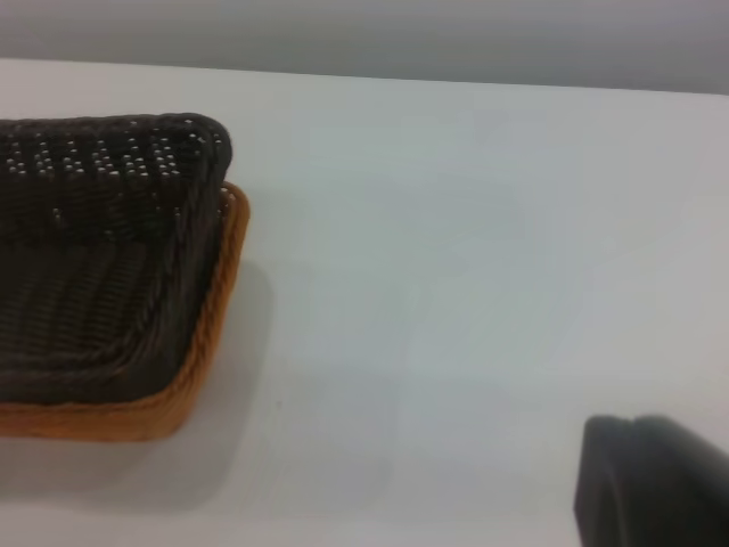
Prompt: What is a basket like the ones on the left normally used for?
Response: Holding or carrying things

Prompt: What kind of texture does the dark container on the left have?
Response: A woven texture with small holes

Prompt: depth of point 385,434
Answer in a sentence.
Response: The camera depth at point 385,434 is 439 mm.

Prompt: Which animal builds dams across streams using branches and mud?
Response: The beaver

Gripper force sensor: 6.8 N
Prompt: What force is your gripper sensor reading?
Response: My gripper force sensor reads 6.8 N.

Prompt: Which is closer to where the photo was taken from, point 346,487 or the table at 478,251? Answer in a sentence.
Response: Between point 346,487 and the table at 478,251, the lens is nearest to point 346,487.

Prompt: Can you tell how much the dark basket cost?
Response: No, I can't tell its price from a photo.

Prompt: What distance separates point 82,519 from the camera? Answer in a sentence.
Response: In this image, the depth of point 82,519 is roughly 405 mm.

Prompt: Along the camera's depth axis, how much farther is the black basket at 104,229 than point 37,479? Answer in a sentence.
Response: The black basket at 104,229 sits deeper in the scene than point 37,479, by 94 mm.

